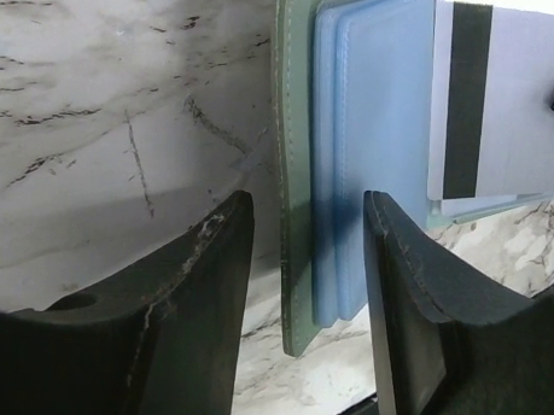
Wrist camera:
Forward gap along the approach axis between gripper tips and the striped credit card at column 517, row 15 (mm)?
56mm.
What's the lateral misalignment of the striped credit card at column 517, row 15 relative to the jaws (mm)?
Right 66mm.
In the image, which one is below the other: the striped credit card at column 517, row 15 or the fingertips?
The fingertips.
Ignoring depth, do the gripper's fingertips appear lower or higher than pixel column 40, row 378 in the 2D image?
Higher.
